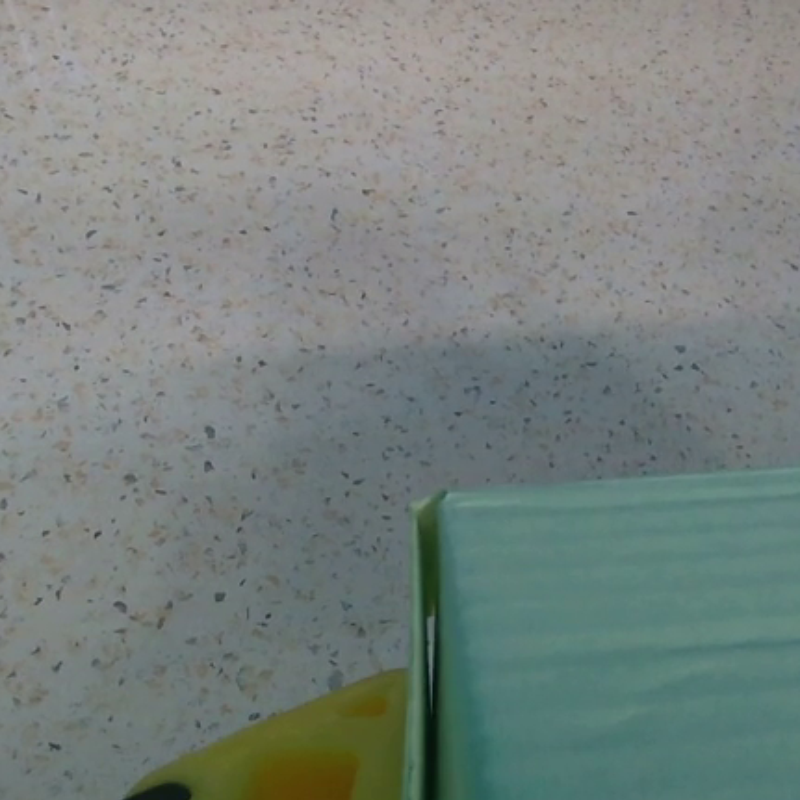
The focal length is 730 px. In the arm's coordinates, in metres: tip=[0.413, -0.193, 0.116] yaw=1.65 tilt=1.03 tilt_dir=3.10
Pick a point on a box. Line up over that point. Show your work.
Box: pixel (728, 669)
Spot straight below the gripper: (440, 709)
Offset right in the image ≈ 0.014 m
Offset up in the image ≈ -0.005 m (as if seen from straight overhead; perspective puts the point's pixel above the landing spot)
Image right, in the arm's axes = (cos(yaw), sin(yaw)) = (cos(1.65), sin(1.65)) = (-0.079, 0.997)
Image up, in the arm's axes = (-sin(yaw), cos(yaw)) = (-0.997, -0.079)
Move = offset right * image right + offset up * image up = 0.014 * (-0.079, 0.997) + (-0.005) * (-0.997, -0.079) = (0.004, 0.014) m
Goal = tip + move = (0.413, -0.193) + (0.004, 0.014) = (0.417, -0.179) m
Length of the move = sqrt(0.004^2 + 0.014^2) = 0.015 m
Lined up already (within 0.02 m)? 0.015 < 0.02, so yes
